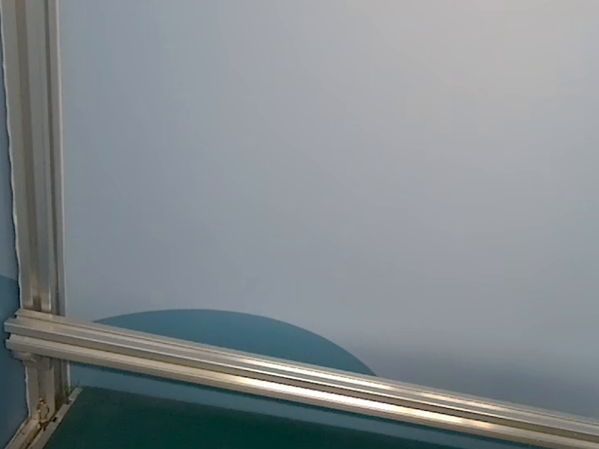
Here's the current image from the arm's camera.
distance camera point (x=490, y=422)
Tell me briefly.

Approximately 22.2 in.

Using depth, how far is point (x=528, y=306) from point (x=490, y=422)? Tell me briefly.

My estimate is 4.9 in.

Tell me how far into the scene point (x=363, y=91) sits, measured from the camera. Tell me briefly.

About 19.9 in from the camera.

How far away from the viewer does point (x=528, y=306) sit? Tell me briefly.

22.1 in, roughly.

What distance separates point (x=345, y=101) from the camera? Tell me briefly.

Estimated at 20.1 in.

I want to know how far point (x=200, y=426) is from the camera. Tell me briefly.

22.7 in, roughly.

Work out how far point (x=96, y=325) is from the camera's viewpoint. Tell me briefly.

The depth is 22.7 in.

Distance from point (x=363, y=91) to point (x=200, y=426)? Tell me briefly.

Around 14.0 in.

